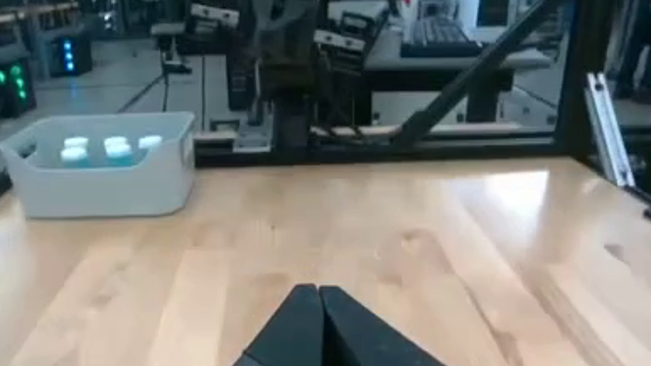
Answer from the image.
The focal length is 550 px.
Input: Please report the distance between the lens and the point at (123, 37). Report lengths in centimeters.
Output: I'd say 503.4 centimeters.
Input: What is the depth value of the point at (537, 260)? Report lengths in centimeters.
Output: Around 48.1 centimeters.
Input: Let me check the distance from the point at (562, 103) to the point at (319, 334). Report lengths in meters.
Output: My estimate is 0.724 meters.
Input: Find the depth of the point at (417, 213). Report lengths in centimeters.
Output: Depth: 57.5 centimeters.
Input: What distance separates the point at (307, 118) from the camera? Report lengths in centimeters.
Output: Maybe 71.5 centimeters.
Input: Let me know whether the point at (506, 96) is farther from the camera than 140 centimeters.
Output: No
